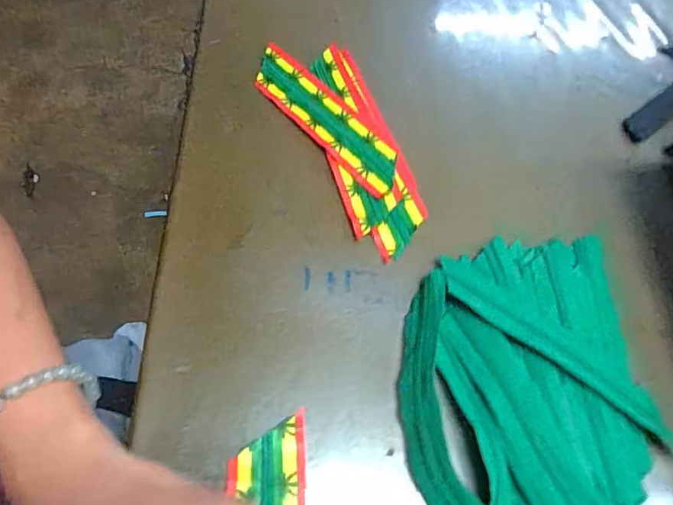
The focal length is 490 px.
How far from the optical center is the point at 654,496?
1.002 feet

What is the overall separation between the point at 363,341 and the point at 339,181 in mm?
130

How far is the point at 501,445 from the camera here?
29.8 centimetres

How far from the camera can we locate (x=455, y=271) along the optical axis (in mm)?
352

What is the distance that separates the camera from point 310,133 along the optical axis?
1.331 feet

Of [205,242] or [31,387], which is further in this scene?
[205,242]

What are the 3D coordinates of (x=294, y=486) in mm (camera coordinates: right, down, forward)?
(-25, 136, 286)

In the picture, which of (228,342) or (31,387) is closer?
(31,387)

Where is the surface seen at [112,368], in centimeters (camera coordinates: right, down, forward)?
(-21.8, 11.2, 46.3)

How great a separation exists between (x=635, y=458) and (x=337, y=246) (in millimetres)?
228

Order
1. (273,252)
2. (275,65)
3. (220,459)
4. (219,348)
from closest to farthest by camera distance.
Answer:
1. (220,459)
2. (219,348)
3. (273,252)
4. (275,65)

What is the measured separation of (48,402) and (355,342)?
18.4cm

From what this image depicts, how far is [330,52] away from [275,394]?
302mm

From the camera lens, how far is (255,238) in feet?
1.174

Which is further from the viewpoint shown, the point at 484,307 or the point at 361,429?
the point at 484,307

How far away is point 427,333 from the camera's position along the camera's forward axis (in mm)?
318

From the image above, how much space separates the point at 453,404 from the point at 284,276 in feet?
0.457

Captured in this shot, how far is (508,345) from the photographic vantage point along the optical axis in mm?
328

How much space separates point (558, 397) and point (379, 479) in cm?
12.2

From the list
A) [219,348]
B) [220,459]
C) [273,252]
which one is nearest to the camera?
[220,459]

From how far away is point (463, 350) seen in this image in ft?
1.049

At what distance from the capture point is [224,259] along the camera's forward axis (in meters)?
0.348

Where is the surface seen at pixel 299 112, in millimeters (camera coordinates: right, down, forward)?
(-32, -121, 418)
